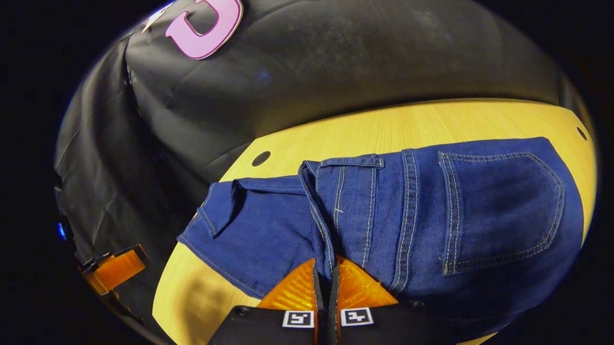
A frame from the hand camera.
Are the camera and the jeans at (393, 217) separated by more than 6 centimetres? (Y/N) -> Y
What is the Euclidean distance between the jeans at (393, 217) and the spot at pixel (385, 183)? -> Looks like 3.8 centimetres.
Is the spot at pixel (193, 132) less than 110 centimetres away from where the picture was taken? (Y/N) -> Y
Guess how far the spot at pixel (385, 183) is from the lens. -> I'd estimate 14.8 centimetres.
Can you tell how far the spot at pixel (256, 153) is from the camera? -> That's 45.2 centimetres.
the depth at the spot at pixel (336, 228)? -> The camera is 14.0 centimetres from the spot at pixel (336, 228).
